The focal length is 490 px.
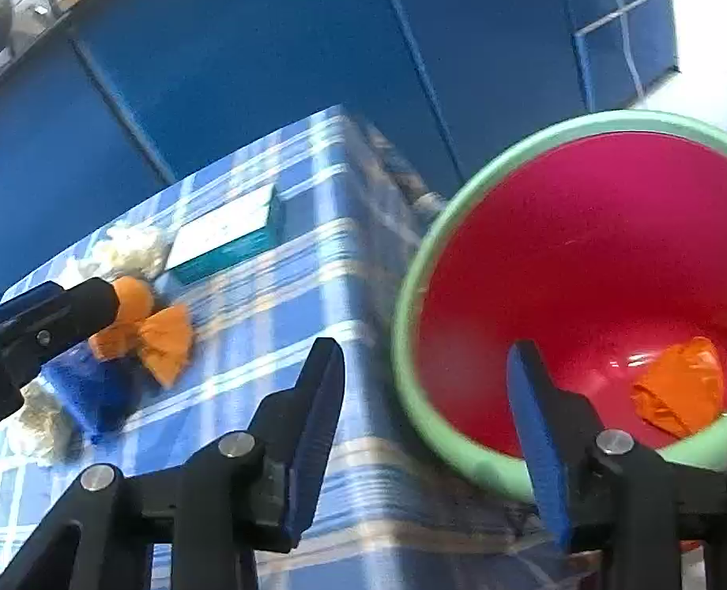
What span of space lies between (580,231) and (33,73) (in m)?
0.733

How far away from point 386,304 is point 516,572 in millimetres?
181

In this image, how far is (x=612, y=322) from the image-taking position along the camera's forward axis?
0.408 metres

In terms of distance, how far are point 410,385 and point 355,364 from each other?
0.035m

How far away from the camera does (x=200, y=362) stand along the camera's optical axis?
286 millimetres

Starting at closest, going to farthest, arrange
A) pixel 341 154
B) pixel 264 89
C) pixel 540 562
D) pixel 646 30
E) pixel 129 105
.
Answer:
1. pixel 540 562
2. pixel 341 154
3. pixel 129 105
4. pixel 264 89
5. pixel 646 30

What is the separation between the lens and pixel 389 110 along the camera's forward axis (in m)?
0.814

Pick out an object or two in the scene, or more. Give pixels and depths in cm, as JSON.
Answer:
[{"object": "crumpled orange plastic wrapper", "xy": [678, 388], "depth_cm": 35.4}, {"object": "round plastic bucket", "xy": [603, 257], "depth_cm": 35.8}]

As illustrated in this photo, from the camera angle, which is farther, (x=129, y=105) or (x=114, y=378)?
(x=129, y=105)

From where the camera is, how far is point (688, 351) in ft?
1.203

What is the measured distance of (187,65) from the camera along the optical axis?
2.071 feet

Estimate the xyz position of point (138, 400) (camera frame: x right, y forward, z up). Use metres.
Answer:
(-0.148, 0.290, -0.073)

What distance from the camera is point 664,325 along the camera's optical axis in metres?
0.388

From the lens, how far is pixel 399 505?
18.7 cm

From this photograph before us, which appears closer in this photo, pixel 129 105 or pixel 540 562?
pixel 540 562

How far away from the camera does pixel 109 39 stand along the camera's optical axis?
559mm

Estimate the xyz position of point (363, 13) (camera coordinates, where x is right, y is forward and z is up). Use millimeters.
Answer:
(-10, 691, 451)

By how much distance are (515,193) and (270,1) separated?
1.753 ft
